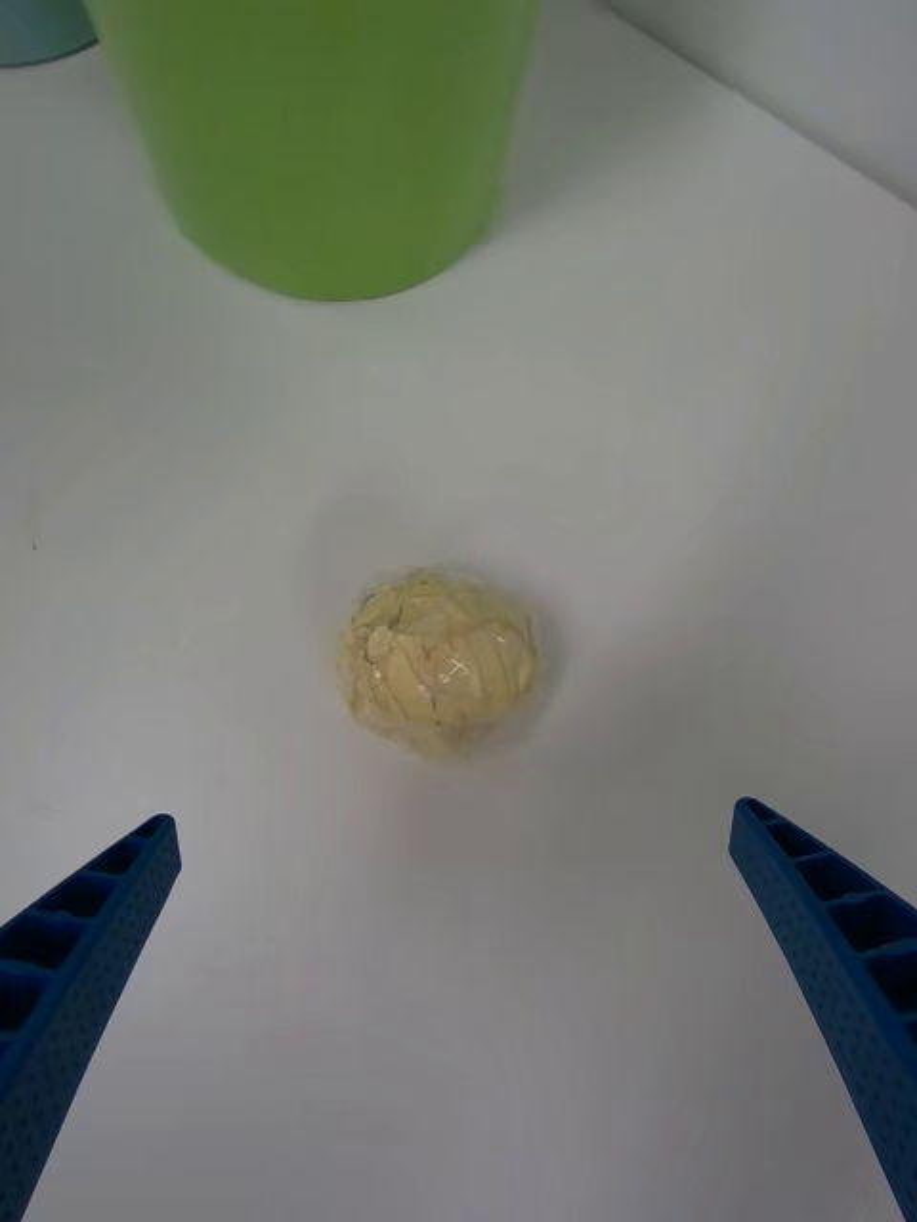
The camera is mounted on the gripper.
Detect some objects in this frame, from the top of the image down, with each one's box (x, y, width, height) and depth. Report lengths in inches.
green plastic cup: [88, 0, 449, 300], 9.2 in
beige tape ball: [338, 569, 201, 189], 9.0 in

